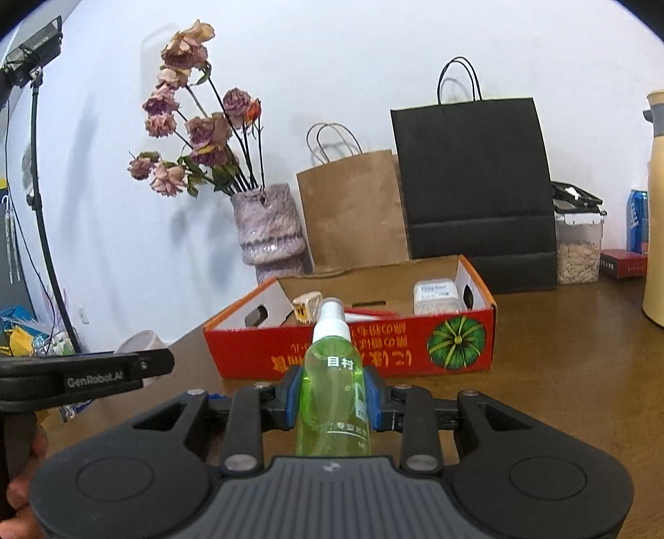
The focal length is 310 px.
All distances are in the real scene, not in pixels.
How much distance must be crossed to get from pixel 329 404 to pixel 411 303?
0.407 m

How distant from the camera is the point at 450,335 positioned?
276 mm

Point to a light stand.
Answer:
(43, 232)

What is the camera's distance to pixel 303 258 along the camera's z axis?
667 millimetres

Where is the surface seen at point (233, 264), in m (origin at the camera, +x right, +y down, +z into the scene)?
(-0.259, -0.092, 0.767)

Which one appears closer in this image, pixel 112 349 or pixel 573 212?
pixel 573 212

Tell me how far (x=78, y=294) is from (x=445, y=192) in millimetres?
1634

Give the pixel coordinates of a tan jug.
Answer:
[656, 207]

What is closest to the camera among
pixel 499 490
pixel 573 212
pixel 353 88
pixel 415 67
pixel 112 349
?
pixel 499 490

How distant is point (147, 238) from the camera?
850mm

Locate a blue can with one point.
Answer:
(637, 222)

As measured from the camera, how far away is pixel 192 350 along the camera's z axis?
0.481 meters

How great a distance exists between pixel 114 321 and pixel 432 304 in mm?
1287

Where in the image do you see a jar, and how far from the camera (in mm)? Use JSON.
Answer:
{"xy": [579, 249], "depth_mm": 397}

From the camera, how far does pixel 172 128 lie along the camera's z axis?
0.517m

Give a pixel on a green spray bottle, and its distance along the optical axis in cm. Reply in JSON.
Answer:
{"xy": [334, 394], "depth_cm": 11.5}

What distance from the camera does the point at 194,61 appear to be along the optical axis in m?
0.321

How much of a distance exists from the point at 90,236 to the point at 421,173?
1266 mm

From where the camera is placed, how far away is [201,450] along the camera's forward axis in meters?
0.070

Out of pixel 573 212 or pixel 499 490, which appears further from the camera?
pixel 573 212

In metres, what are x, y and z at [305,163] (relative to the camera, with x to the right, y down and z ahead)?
(-0.060, -0.292, 0.614)

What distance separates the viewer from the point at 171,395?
352 millimetres
